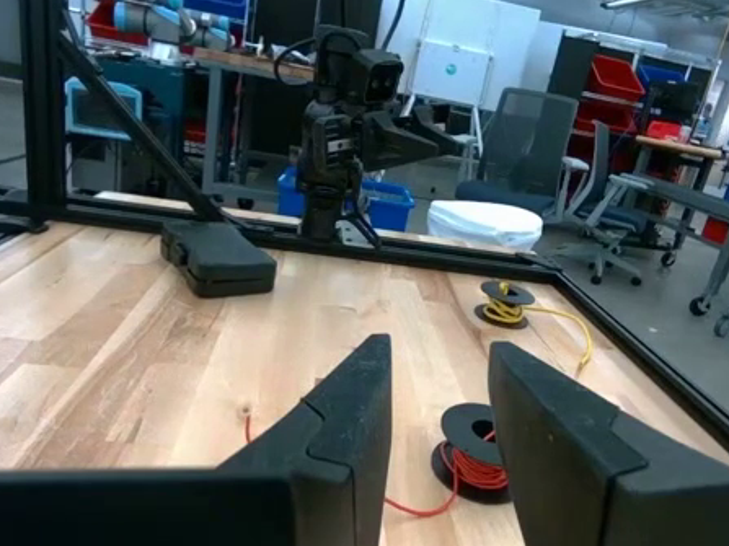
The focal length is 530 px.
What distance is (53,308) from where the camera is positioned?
50.2 cm

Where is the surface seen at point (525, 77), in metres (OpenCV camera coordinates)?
(1.496, -1.810, 4.788)

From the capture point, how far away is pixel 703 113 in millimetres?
4171

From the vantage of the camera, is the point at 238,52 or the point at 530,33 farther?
the point at 530,33

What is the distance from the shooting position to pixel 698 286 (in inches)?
146.30

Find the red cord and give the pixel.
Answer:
[480, 475]

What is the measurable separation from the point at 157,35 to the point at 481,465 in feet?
8.342

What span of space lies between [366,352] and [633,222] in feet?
12.743

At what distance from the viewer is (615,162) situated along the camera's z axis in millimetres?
3711

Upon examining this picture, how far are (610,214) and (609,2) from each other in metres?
2.492

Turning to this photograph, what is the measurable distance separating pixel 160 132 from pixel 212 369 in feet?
7.477

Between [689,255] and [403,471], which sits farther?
[689,255]

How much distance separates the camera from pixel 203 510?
3.6 centimetres

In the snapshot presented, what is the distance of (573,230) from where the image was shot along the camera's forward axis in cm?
405.6

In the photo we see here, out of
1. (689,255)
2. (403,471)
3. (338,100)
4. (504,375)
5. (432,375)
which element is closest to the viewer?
(504,375)

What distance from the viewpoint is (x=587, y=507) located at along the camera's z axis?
0.209 feet

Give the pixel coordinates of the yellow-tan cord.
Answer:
(511, 312)

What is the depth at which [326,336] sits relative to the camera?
0.532 metres

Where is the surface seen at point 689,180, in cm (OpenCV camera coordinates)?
(233.7, -66.9, 365.3)
